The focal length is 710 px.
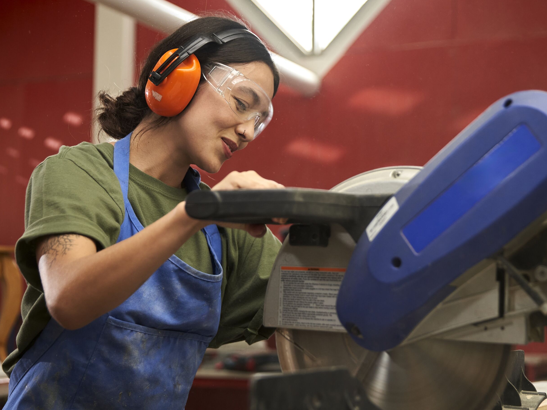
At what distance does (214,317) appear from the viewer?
1.37 meters

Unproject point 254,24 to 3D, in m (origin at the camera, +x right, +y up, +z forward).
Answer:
(-0.09, 0.84, 3.32)

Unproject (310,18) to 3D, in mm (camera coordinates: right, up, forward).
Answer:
(188, 943, 3599)

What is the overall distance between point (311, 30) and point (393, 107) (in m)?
0.93

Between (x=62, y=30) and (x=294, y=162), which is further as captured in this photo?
(x=62, y=30)

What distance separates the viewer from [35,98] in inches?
241

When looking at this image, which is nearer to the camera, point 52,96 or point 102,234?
point 102,234

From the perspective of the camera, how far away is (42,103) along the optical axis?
6.07 meters

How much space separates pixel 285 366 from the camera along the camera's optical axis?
1.12 metres

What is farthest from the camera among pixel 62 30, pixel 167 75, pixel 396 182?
pixel 62 30

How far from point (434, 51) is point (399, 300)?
3.91 meters

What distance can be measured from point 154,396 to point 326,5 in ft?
10.0

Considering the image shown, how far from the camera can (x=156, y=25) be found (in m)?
3.07

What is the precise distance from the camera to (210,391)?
442 centimetres

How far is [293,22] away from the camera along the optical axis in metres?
3.52

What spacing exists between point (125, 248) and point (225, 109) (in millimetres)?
402

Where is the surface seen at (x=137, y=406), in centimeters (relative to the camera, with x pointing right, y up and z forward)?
(-24, -36, 128)

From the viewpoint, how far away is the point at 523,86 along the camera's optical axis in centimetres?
430

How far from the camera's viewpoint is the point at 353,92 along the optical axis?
456cm

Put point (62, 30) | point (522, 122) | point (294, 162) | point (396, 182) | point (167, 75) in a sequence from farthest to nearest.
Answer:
1. point (62, 30)
2. point (294, 162)
3. point (167, 75)
4. point (396, 182)
5. point (522, 122)

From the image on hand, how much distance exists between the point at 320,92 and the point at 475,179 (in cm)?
360

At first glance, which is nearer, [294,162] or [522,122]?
[522,122]

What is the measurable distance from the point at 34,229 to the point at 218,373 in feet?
9.79
